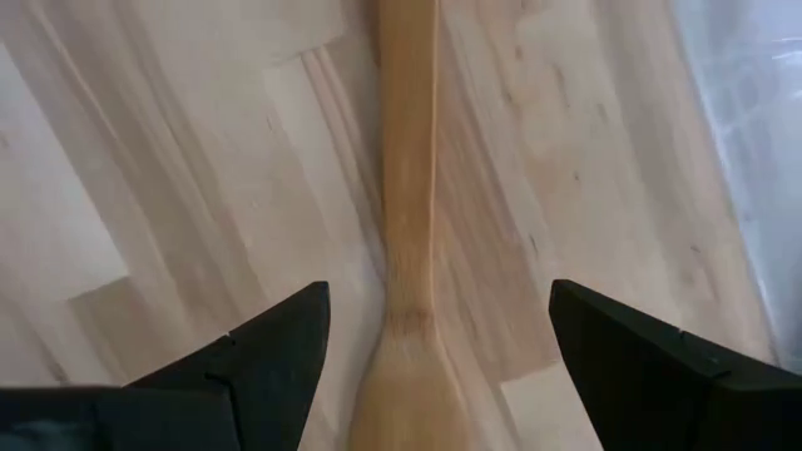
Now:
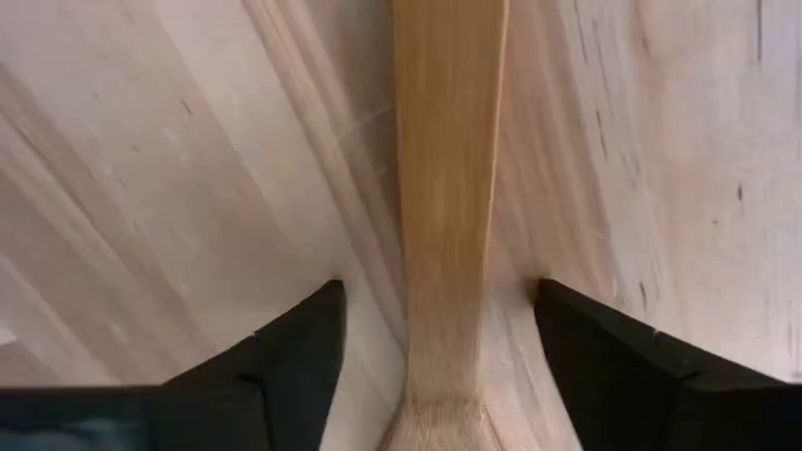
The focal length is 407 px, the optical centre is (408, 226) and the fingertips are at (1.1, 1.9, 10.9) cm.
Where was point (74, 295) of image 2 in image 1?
[176, 241]
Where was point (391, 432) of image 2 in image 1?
[375, 344]
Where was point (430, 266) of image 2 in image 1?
[400, 215]
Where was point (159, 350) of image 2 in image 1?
[222, 283]
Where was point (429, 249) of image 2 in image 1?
[399, 203]
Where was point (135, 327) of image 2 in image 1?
[210, 261]
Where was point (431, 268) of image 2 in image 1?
[401, 217]
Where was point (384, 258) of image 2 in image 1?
[369, 203]
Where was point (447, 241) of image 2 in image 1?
[410, 199]
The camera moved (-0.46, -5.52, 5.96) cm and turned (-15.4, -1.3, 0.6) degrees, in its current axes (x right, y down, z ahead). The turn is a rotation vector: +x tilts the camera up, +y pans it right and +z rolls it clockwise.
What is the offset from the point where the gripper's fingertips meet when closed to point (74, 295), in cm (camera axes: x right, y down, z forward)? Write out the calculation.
In image 1: (176, 241)
Lens distortion: small
Without the rotation = (176, 241) rotated by (15.4, 1.3, -0.6) degrees = (182, 133)
Parallax in y = 133 − 295 = -162 px
Pixels from centre = 133 − 226 = -93 px
Depth = (focal length × move down − pixels from centre × move ahead) / parallax = (407 × (-5.52) − (-93) × 5.96) / (-162) = (-2246.64 − (-554.28)) / (-162) = -1692.36 / (-162) = 10.4 cm
Right of the camera ≈ -8.7 cm
Down from the camera ≈ 1.8 cm
From the fingertips = (right, down, depth) − fingertips = (-8.7, 1.8, 10.4) − (1.1, 1.9, 10.9) = (-9.8, -0.1, -0.5) cm
Between the fingers? no
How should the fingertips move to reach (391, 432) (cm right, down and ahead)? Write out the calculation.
In image 1: (375, 344)
Lens distortion: small
Without the rotation = (375, 344) rotated by (15.4, 1.3, -0.6) degrees = (386, 232)
Parallax in y = 232 − 432 = -200 px
Pixels from centre = 232 − 226 = 6 px
Depth = (focal length × move down − pixels from centre × move ahead) / parallax = (407 × (-5.52) − 6 × 5.96) / (-200) = (-2246.64 − 35.76) / (-200) = -2282.4 / (-200) = 11.4 cm
Right of the camera = (x − centre x) × depth / focal length = (391 − 408) × 11.4 / 407 = -0.5 cm
Down from the camera = (y − centre y) × depth / focal length = (432 − 226) × 11.4 / 407 = 5.8 cm
From the fingertips = (right, down, depth) − fingertips = (-0.5, 5.8, 11.4) − (1.1, 1.9, 10.9) = (-1.6, 3.9, 0.5) cm
Between the fingers? no
